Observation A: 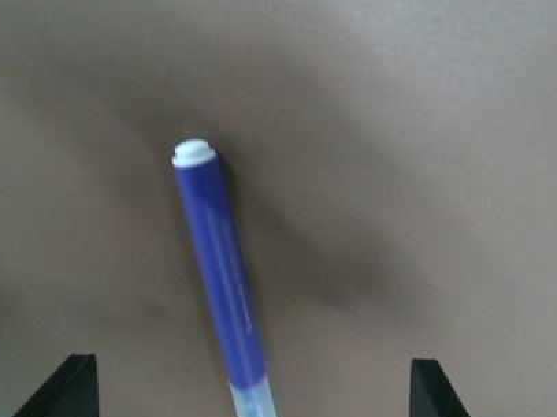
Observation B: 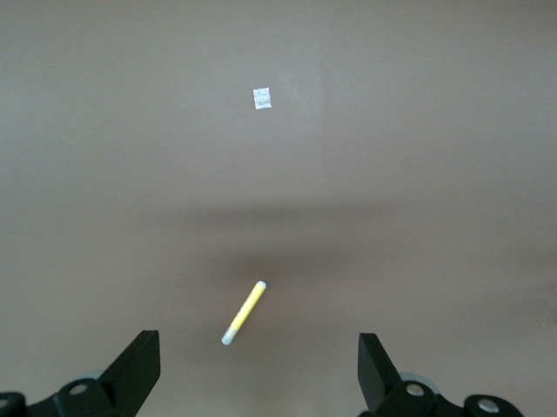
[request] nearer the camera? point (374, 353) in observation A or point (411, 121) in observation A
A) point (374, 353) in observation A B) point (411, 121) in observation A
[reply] B
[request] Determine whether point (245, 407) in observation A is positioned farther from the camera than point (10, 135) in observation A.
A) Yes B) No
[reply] A
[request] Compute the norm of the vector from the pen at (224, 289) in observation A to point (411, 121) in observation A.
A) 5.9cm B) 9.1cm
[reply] B
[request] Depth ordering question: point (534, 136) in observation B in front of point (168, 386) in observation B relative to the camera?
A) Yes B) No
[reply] A
